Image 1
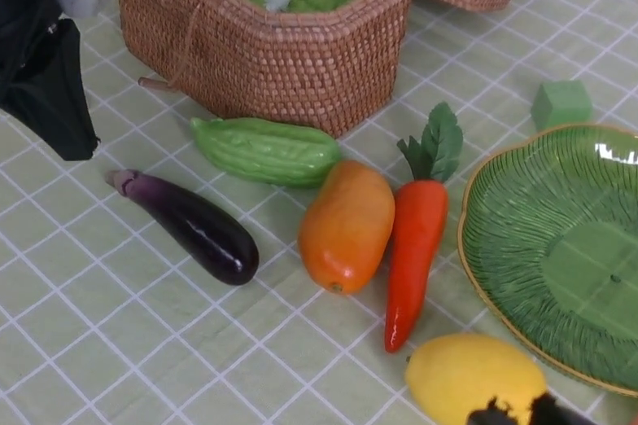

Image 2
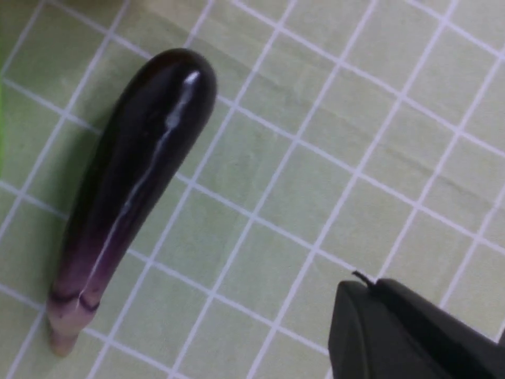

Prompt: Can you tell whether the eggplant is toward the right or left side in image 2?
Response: Left.

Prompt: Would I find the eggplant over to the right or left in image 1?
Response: Left.

